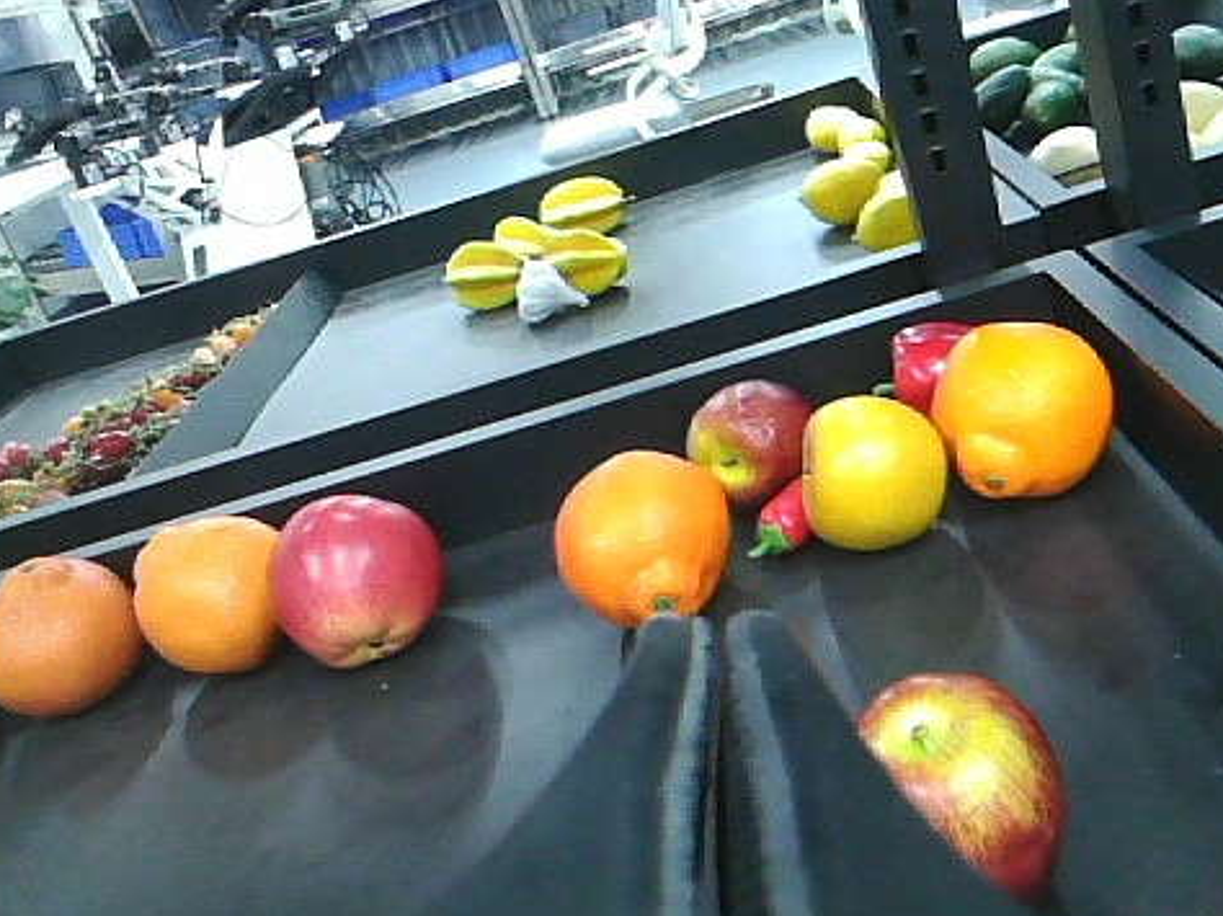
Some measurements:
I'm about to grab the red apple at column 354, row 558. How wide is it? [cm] About 9.2 cm.
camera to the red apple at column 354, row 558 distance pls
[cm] About 70.7 cm.
